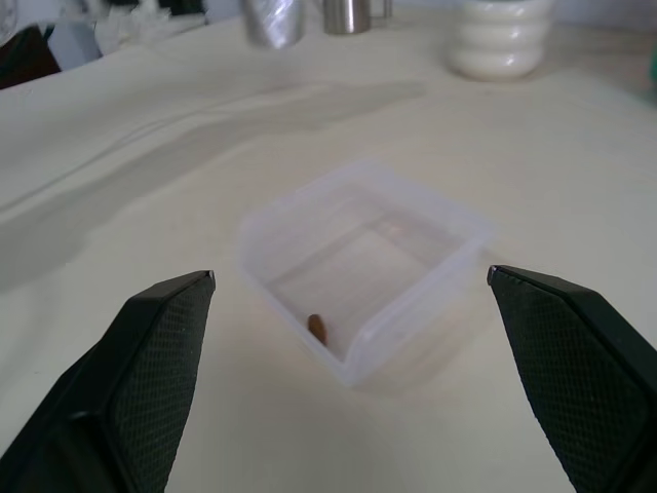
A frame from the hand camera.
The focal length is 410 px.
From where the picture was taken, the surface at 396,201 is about 28.8 cm away.
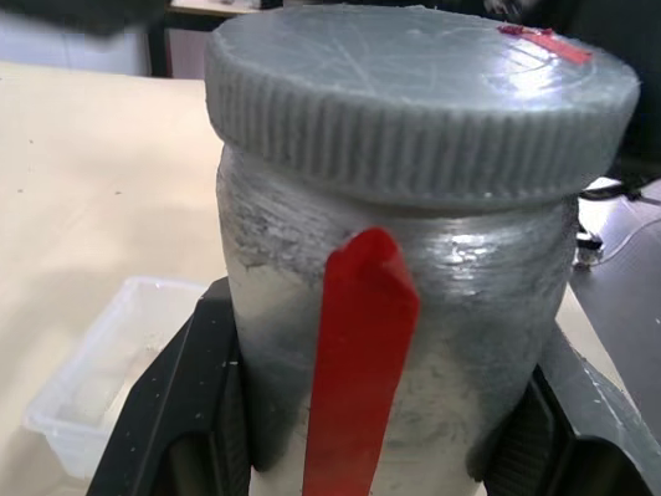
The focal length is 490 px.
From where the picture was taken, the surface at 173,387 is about 6.2 cm away.
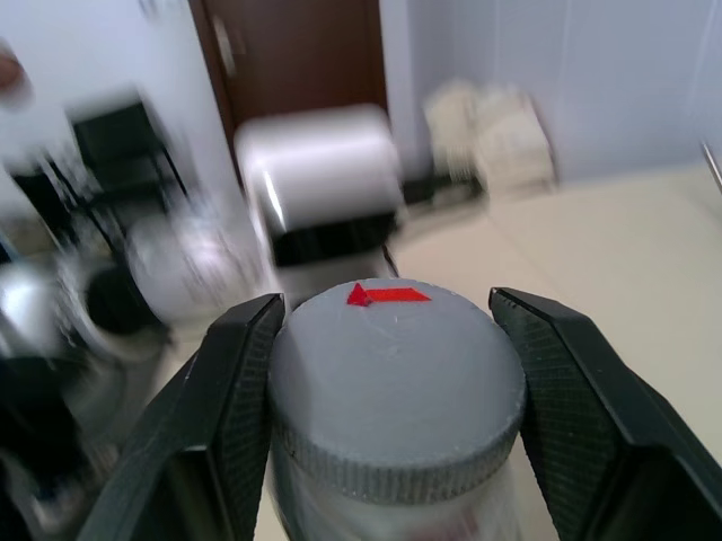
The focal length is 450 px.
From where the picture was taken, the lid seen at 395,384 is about 7.5 cm away.
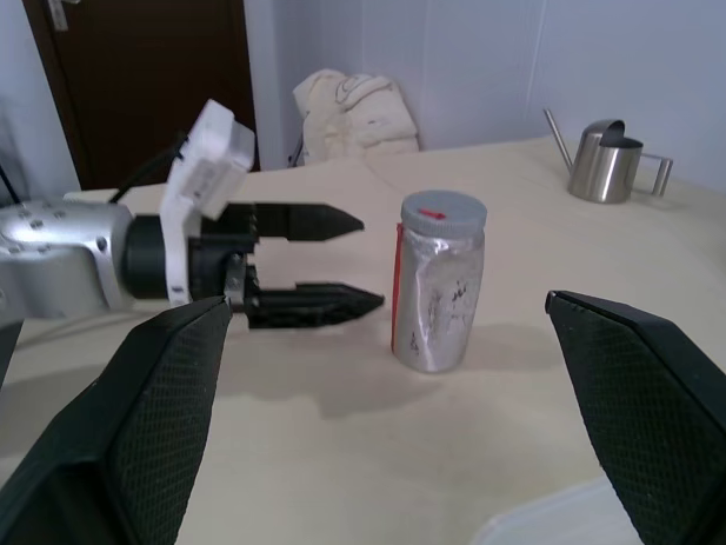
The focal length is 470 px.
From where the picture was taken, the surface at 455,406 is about 28.3 cm away.
